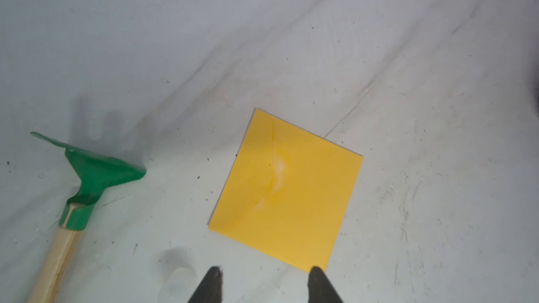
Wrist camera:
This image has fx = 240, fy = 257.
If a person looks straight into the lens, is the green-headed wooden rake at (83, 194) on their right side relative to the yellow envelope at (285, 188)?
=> yes
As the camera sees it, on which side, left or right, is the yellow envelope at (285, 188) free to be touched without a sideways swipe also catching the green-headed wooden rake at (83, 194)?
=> right
